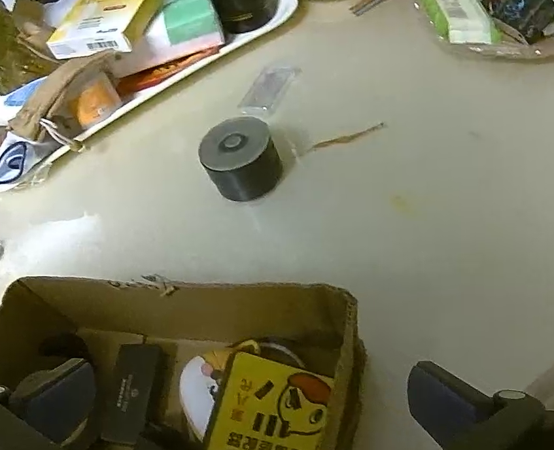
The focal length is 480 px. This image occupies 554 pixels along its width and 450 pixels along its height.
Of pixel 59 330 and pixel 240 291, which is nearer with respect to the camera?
pixel 240 291

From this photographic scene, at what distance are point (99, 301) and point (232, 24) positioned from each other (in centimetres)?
38.0

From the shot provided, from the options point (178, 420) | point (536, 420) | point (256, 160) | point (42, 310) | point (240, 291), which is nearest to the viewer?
point (536, 420)

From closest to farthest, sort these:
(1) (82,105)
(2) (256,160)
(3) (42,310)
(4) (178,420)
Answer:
(4) (178,420), (3) (42,310), (2) (256,160), (1) (82,105)

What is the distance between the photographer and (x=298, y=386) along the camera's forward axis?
0.730 feet

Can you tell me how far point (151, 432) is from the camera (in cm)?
24.5

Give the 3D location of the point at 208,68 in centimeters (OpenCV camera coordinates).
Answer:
(-7.6, -17.8, 53.4)

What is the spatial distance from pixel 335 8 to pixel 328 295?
42.3cm

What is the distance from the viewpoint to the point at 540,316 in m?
0.269

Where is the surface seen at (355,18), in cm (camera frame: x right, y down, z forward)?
(9.0, -23.4, 51.8)

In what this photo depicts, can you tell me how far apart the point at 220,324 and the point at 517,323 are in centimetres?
18.3

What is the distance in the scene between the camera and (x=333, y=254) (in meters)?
0.340

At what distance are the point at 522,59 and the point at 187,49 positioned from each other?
1.171 ft

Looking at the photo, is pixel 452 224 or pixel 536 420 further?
pixel 452 224

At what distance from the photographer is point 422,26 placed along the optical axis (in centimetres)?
47.5

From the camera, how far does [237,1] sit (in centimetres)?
52.5

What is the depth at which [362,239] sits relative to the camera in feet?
1.117

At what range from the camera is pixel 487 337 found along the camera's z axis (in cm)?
27.2

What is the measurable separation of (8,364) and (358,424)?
0.233m

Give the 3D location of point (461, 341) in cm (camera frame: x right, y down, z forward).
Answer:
(11.2, 6.9, 27.6)

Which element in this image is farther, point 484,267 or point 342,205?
point 342,205

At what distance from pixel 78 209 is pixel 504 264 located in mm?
380

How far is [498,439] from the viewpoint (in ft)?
0.230
